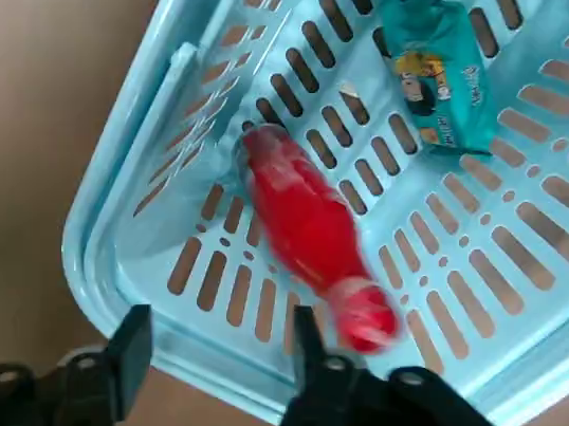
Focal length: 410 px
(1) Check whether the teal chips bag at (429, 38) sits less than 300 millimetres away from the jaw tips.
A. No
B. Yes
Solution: B. Yes
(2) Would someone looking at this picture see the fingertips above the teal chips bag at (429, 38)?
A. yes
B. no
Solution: B. no
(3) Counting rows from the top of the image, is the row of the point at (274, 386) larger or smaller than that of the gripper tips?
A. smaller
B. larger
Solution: B. larger
